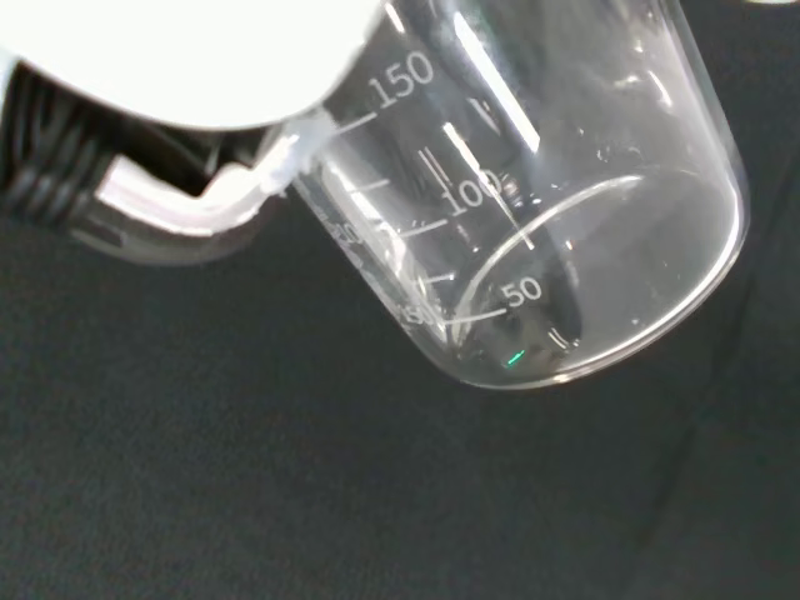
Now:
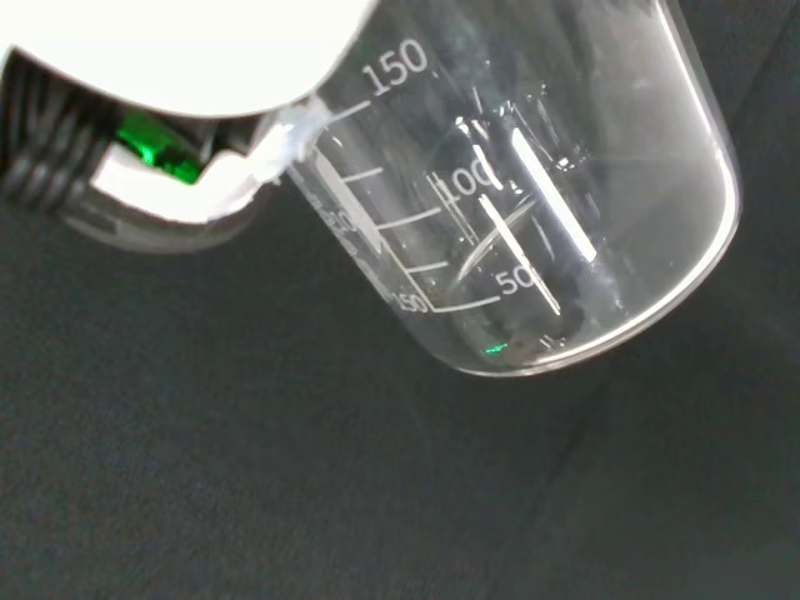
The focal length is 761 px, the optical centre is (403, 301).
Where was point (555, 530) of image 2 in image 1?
out of view
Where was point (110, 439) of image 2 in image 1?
[135, 496]
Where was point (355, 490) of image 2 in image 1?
[410, 557]
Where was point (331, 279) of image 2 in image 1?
[368, 318]
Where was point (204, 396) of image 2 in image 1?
[235, 449]
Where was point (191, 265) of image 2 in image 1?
[217, 306]
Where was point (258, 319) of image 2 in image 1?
[290, 363]
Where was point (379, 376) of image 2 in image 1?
[428, 425]
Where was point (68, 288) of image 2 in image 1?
[88, 333]
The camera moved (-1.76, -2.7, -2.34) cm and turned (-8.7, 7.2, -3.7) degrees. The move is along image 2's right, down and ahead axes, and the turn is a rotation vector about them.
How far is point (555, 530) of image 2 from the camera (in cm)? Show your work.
Match in image 1: out of view, so can't triangulate
Estimated depth ≈ 35.4 cm
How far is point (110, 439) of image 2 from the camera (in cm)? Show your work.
Match in image 1: (135, 496)
Lens distortion: small
With the camera's turn undone = (135, 496) rotated by (8.7, -7.2, 3.7) degrees = (22, 363)
Shift in x = 22 − 110 = -88 px
Pixels from centre = 22 − 403 = -381 px
Depth = (focal length × move right − pixels from centre × move ahead) / shift = (761 × (-1.76) − (-381) × (-2.34)) / (-88) = (-1339.36 − 891.54) / (-88) = -2230.9 / (-88) = 25.4 cm
